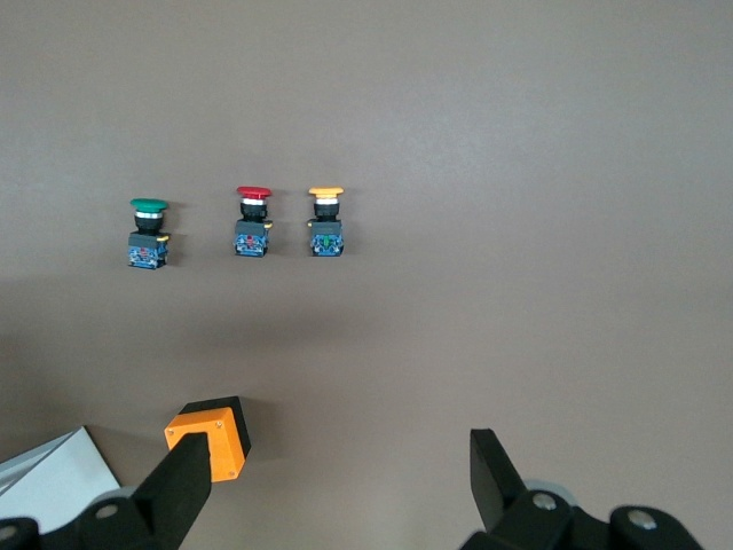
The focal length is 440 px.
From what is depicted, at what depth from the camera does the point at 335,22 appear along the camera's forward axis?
0.48 m

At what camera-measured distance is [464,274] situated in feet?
1.76

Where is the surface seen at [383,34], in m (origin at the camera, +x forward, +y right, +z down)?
(0.483, 0.015, -0.266)

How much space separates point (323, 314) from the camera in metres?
0.55

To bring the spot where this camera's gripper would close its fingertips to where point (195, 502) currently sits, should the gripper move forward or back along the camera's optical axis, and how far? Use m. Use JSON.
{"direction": "back", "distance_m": 0.029}

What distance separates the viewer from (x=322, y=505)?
0.60 m

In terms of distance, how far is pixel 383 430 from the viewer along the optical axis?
22.79 inches

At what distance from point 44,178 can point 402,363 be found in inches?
19.09

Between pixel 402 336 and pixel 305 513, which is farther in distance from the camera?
pixel 305 513

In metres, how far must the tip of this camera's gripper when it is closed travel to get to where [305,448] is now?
0.46

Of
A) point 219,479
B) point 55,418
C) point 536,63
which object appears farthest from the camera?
point 55,418

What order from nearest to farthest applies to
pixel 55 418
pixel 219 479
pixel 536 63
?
1. pixel 536 63
2. pixel 219 479
3. pixel 55 418

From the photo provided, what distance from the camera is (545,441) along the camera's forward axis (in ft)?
1.90

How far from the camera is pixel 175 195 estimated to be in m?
0.52

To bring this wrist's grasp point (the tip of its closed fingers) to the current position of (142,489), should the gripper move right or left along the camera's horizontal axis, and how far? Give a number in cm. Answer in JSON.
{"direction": "left", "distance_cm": 4.8}

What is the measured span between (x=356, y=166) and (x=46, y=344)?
454mm

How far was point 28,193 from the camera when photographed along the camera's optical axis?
1.716 feet

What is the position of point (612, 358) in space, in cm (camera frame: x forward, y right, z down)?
(55.5, 30.7, 10.2)

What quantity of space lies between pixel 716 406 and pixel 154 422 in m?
0.73

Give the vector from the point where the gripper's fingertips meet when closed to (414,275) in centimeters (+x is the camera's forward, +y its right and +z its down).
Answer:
(37.4, 6.5, -6.1)

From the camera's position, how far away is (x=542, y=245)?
1.734 ft

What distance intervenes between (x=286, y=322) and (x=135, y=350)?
0.651ft

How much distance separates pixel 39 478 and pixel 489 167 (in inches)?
24.19

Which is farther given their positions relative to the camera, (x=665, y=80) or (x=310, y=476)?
(x=310, y=476)

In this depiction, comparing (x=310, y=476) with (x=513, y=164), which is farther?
(x=310, y=476)

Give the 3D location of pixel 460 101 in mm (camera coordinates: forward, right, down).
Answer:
(497, 103, -198)

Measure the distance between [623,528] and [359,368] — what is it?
1.568 ft
